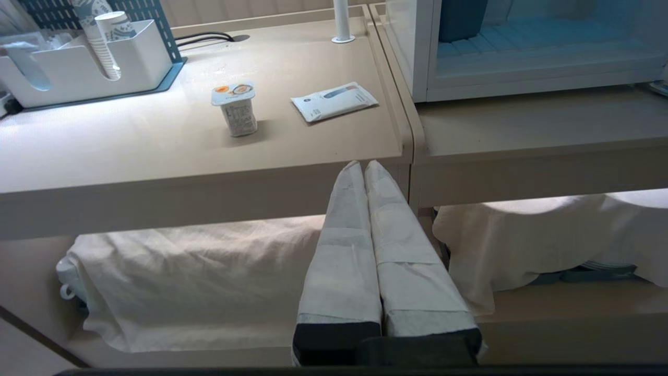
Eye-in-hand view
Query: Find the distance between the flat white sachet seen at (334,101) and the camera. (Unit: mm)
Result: 570 millimetres
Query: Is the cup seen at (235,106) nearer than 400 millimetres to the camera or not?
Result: no
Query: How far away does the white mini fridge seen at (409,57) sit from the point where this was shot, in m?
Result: 0.512 metres
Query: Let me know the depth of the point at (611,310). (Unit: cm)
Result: 77.5 centimetres
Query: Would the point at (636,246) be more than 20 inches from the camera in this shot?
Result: yes
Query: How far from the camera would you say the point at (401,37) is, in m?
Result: 0.578 metres
